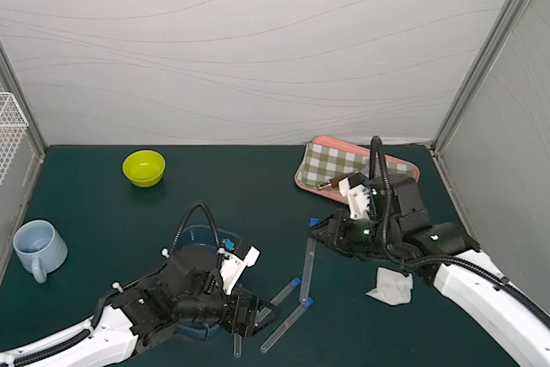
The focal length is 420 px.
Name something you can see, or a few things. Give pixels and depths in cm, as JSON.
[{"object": "yellow-green plastic bowl", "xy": [142, 168], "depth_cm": 114.6}]
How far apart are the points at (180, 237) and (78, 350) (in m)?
0.20
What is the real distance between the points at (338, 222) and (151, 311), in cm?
33.1
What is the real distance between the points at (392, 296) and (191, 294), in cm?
52.8
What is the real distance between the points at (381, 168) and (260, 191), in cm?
56.0
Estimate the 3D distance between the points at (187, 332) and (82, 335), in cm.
36.6
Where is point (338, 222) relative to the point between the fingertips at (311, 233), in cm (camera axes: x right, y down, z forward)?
2.4, -3.0, -10.5
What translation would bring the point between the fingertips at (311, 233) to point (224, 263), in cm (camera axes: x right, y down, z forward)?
-16.5, 3.9, -10.2
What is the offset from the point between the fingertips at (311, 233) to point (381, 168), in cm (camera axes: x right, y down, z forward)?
6.3, -11.6, -19.2
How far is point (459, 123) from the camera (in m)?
1.18
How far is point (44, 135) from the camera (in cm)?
123.1
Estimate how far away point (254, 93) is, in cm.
115.4
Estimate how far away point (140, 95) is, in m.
1.14
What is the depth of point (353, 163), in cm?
119.3
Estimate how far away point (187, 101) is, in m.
1.15
